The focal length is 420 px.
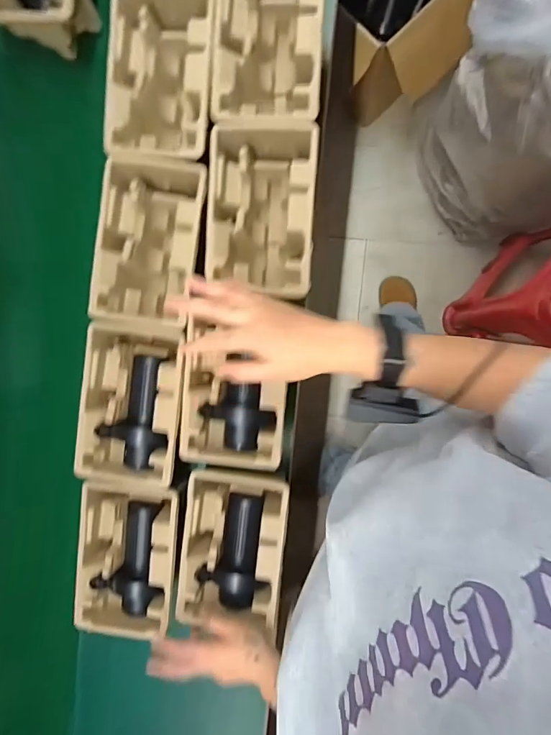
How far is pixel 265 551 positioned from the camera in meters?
0.59

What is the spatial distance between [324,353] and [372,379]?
0.169ft

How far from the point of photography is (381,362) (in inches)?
15.30

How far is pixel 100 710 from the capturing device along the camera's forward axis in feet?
2.47

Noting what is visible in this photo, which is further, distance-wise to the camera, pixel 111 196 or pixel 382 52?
pixel 382 52

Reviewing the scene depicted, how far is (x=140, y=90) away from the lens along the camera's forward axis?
593mm

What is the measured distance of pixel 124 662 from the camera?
2.560ft

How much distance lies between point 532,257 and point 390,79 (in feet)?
2.04

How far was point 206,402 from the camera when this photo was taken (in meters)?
0.59

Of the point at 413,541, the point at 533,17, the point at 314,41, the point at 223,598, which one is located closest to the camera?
the point at 413,541

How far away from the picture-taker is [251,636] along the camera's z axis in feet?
1.85

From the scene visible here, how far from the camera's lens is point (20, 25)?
59.0 centimetres

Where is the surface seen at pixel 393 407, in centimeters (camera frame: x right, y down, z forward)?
(11.2, 3.8, 39.7)

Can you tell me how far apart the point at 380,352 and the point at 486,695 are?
0.862ft

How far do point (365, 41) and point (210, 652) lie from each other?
1.24 m

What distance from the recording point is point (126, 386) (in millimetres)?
632

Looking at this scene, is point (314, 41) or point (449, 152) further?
point (449, 152)

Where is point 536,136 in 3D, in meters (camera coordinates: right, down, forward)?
(0.527, -0.467, 0.842)

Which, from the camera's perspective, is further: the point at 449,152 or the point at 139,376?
the point at 449,152

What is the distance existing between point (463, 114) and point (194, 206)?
801 millimetres

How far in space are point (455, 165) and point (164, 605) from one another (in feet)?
3.81

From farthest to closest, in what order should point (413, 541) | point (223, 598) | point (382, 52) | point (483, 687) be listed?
point (382, 52)
point (223, 598)
point (413, 541)
point (483, 687)

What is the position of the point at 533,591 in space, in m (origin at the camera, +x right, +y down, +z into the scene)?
(0.112, 0.097, 0.181)
